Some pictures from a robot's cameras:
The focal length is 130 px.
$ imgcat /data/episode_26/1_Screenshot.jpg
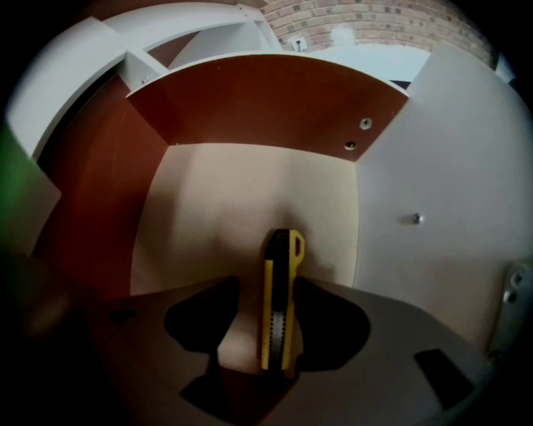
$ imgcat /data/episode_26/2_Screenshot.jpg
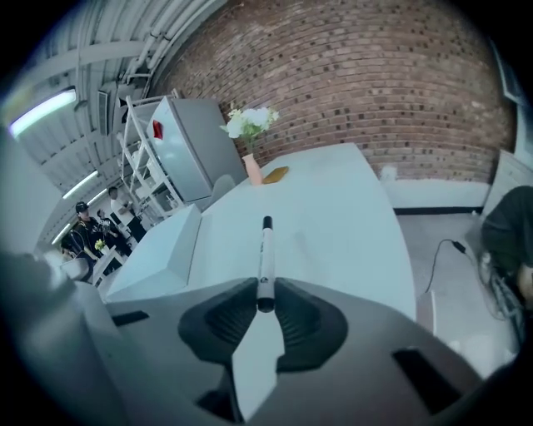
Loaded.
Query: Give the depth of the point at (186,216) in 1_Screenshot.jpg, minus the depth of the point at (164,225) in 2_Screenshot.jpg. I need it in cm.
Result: -25.5 cm
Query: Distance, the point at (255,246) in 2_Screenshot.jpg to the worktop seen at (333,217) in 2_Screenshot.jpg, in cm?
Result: About 16.1 cm
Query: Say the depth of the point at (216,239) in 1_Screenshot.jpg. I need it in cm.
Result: About 10.6 cm
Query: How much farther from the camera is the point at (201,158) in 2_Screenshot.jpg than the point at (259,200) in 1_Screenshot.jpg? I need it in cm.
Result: 74.9 cm
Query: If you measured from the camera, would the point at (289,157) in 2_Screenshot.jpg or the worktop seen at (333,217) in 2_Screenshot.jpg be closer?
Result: The worktop seen at (333,217) in 2_Screenshot.jpg
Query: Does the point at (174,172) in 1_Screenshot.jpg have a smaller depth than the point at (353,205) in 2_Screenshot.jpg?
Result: Yes
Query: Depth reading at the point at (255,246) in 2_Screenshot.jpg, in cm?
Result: About 23.7 cm
